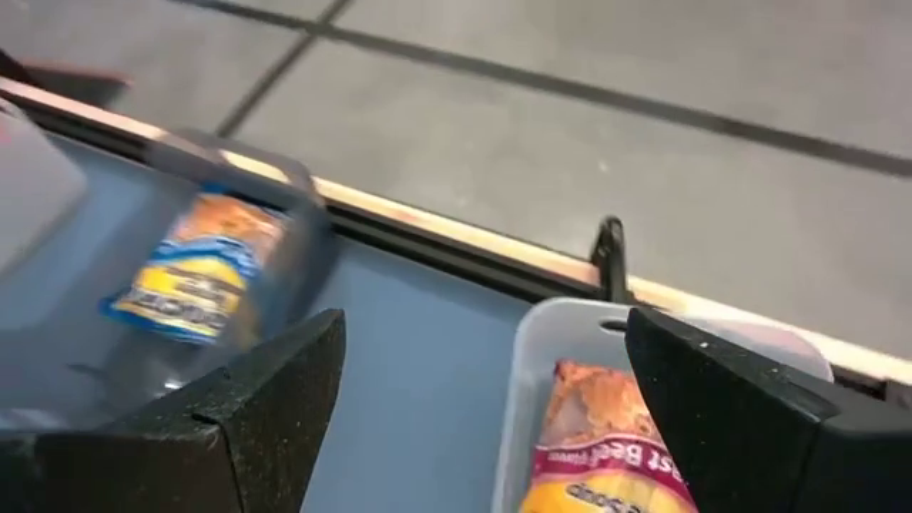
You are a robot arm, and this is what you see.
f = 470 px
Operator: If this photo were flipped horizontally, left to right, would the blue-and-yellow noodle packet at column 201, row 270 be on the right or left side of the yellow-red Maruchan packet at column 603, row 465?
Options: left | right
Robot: right
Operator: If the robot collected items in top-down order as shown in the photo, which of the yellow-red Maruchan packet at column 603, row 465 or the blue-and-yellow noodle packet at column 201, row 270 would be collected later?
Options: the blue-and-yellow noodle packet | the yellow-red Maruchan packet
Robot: the yellow-red Maruchan packet
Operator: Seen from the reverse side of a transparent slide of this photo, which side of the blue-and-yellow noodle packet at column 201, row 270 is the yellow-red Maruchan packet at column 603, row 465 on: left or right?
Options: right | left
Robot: left
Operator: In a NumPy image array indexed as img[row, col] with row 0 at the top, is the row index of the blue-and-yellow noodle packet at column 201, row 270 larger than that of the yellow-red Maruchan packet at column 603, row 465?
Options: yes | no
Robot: no
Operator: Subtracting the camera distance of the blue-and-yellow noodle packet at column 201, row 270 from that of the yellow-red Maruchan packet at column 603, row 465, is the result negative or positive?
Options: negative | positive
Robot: negative
